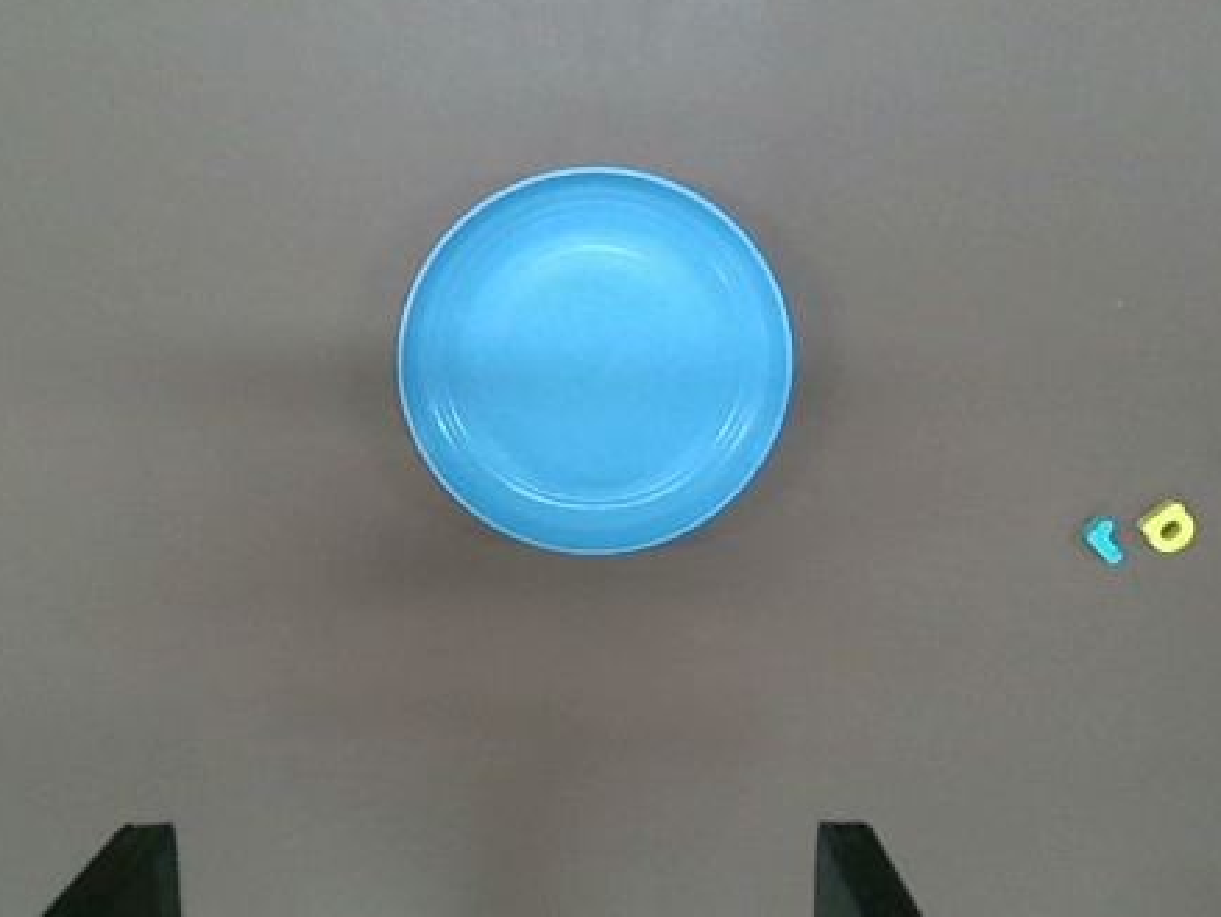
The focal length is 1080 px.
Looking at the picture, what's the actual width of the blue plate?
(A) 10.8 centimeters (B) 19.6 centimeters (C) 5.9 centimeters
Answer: B
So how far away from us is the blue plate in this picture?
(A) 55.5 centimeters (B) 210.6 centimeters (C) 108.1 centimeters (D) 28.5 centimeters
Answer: A
